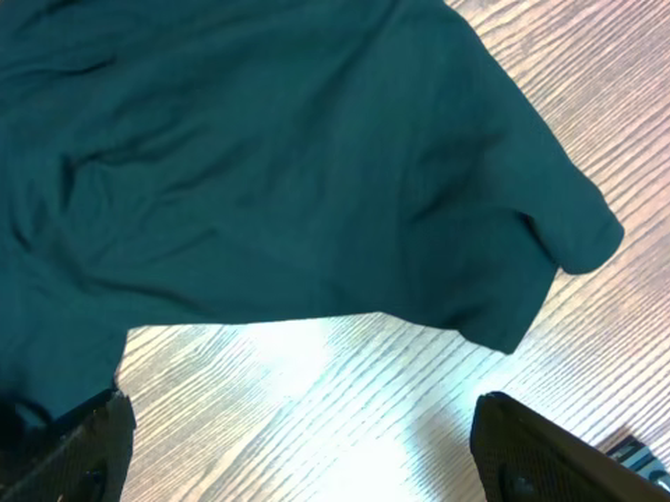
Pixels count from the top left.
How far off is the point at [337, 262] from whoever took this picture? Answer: Around 395mm.
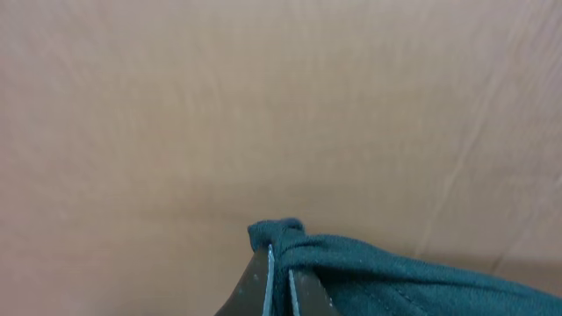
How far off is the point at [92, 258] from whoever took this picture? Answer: Around 369mm.
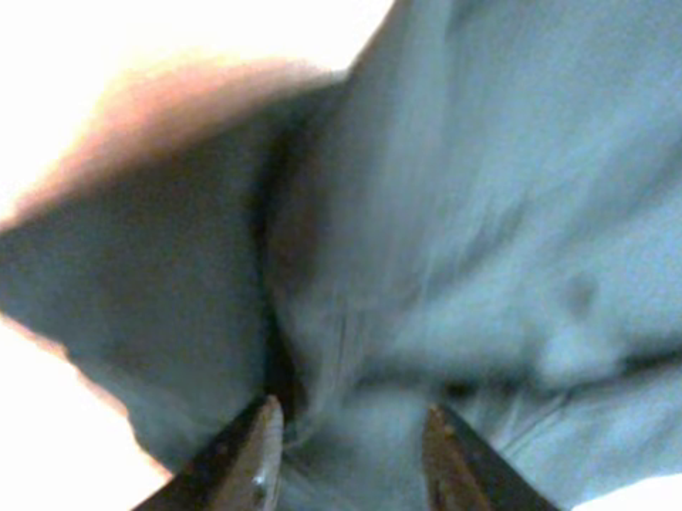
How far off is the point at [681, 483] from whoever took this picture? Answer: Around 252mm.
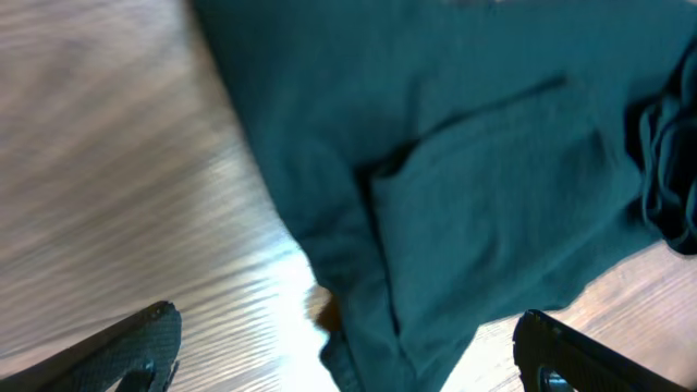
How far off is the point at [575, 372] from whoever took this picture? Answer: Around 71mm.
